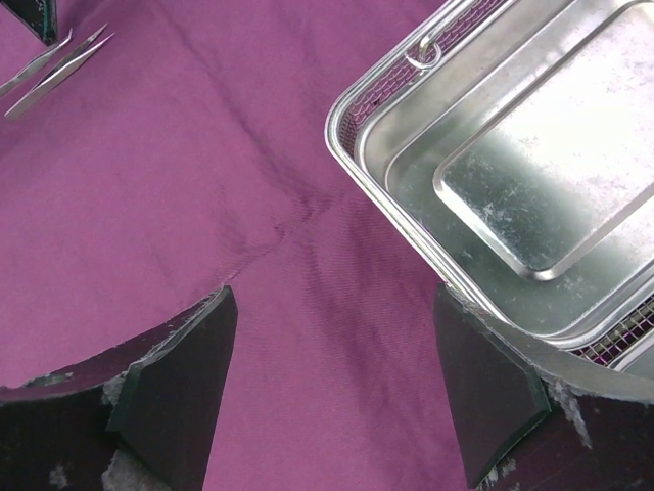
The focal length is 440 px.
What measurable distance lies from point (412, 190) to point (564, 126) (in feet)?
0.314

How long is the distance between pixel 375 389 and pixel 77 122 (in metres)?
0.346

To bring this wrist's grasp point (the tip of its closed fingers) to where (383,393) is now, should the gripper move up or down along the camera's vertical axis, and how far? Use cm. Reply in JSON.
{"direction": "down", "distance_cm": 6.8}

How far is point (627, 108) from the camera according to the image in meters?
0.247

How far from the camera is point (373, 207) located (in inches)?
11.25

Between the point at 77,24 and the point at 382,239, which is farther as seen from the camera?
the point at 77,24

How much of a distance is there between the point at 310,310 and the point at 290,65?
18.8 centimetres

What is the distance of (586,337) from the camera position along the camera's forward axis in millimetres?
187

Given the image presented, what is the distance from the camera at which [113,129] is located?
0.379 meters

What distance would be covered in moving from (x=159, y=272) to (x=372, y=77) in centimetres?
20.4

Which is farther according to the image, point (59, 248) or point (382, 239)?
point (59, 248)

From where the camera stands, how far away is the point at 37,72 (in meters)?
0.431

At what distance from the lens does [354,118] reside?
23.6 centimetres

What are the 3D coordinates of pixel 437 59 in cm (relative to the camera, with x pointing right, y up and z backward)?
(5.9, 9.9, -23.4)

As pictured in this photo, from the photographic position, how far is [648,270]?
8.72 inches

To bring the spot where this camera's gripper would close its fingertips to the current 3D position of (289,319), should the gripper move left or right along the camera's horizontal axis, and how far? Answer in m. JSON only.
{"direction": "left", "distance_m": 0.026}

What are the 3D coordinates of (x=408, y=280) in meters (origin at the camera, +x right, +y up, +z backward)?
(0.049, -0.021, -0.266)

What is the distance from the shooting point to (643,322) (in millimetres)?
183

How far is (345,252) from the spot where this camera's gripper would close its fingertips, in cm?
13.5

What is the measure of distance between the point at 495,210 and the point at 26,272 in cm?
36.5

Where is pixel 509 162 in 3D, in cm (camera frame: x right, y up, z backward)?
(10.9, 5.0, -26.0)

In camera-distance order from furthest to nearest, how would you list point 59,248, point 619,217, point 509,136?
point 59,248 → point 509,136 → point 619,217

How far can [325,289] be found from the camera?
28.1 centimetres

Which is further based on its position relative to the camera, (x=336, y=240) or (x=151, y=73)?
(x=151, y=73)

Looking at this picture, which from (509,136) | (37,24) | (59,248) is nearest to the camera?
(509,136)

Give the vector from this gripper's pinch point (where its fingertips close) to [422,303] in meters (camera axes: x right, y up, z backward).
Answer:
(0.054, -0.017, -0.111)

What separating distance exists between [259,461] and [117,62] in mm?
356
